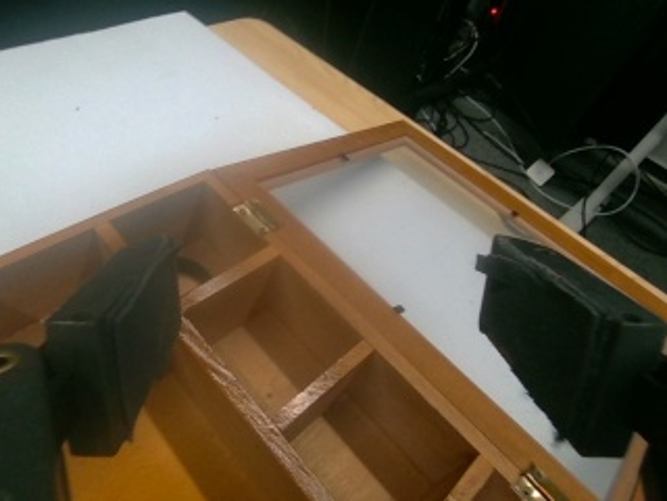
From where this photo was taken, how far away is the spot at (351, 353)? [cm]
19.3 centimetres.

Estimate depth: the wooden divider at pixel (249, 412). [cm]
16.5 centimetres.

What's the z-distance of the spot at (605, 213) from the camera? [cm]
154.5 centimetres.

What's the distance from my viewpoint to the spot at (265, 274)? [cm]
22.2 centimetres.

